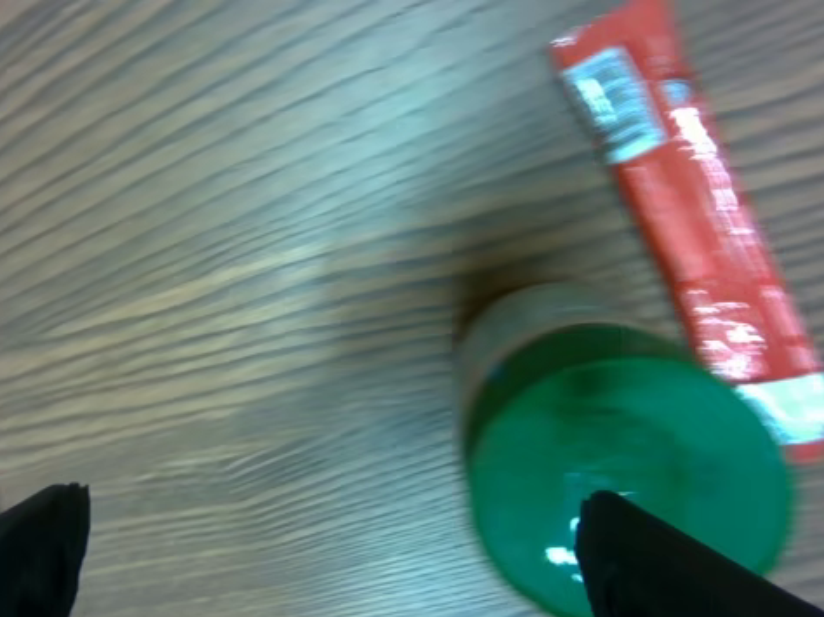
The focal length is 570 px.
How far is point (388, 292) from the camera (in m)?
0.201
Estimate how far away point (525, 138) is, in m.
0.181
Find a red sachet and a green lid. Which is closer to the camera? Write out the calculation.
Red sachet: at (697, 219), depth ≈ 16.8 cm
Green lid: at (626, 461), depth ≈ 10.4 cm
Comparison: 10.4 < 16.8
Answer: green lid
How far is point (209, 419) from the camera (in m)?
0.225
